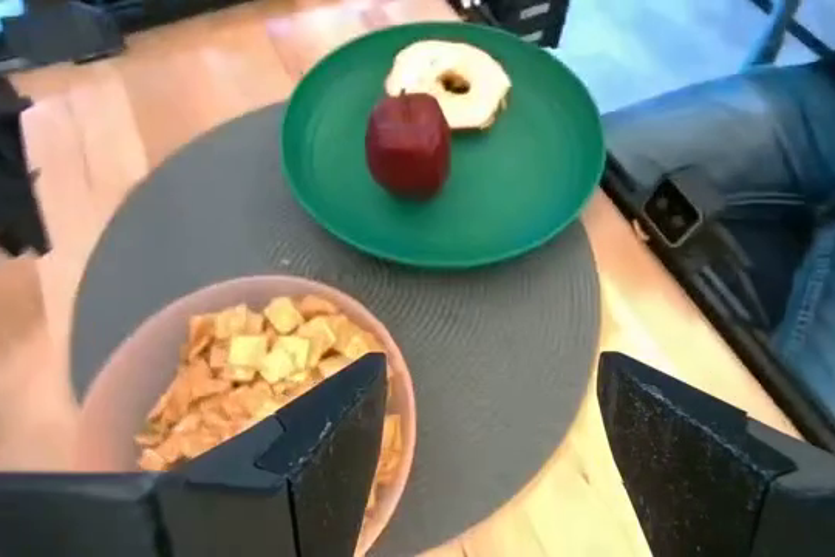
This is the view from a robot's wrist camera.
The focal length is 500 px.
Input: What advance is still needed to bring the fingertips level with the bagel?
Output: 379 millimetres
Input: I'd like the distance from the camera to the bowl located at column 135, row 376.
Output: 277 millimetres
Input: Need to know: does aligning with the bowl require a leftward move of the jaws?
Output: Yes
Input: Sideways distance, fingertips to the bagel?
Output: Left: 14 millimetres
